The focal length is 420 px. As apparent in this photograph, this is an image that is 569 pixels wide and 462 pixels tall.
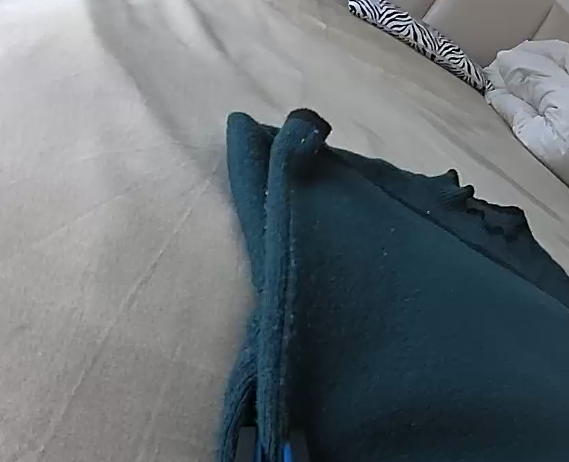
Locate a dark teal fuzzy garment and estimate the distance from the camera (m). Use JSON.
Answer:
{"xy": [438, 352], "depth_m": 0.165}

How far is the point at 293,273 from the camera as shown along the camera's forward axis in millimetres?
153

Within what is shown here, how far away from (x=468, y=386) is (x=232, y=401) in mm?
108

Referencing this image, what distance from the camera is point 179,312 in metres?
0.14

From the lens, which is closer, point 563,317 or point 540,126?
point 563,317

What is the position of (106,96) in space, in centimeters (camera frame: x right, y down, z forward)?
(-9.7, -8.0, 21.2)

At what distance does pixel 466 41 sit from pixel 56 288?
1909 mm

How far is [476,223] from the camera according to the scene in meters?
0.32

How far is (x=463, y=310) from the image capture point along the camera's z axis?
0.19 metres

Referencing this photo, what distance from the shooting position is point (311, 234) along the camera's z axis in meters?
0.18

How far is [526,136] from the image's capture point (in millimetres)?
1099

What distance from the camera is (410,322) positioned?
0.17 m

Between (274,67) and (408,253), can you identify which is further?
(274,67)

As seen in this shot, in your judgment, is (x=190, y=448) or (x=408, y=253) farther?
(x=408, y=253)

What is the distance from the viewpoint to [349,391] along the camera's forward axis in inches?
5.24

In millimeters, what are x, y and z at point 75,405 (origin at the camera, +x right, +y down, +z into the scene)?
(-59, 46, 97)

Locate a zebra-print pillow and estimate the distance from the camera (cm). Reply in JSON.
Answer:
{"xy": [423, 36], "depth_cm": 132.7}

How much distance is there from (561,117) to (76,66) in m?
1.24

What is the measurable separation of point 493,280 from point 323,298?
0.459 ft
